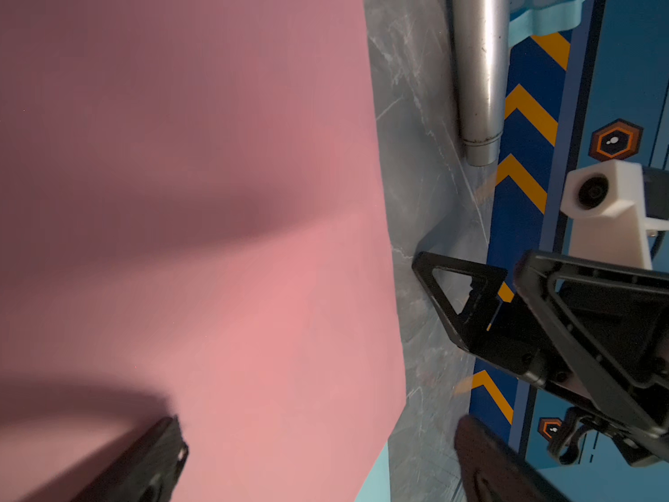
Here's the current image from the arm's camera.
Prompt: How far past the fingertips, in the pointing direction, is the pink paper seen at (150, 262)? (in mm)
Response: 16 millimetres.

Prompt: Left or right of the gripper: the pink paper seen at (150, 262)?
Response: Left.

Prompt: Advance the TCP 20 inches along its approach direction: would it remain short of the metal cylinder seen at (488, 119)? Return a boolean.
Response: False

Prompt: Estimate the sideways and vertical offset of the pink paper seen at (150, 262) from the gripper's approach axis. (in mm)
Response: Left: 50 millimetres; up: 48 millimetres.

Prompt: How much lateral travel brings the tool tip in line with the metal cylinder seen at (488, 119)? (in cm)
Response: Right: 12.9 centimetres.

